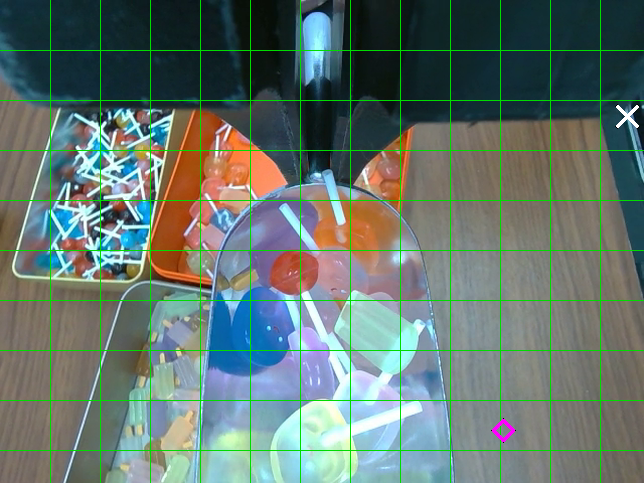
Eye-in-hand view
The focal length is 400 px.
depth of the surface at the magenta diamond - 11.4 inches.
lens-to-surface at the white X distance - 13.9 inches.
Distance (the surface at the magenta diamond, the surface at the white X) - 11.7 inches.
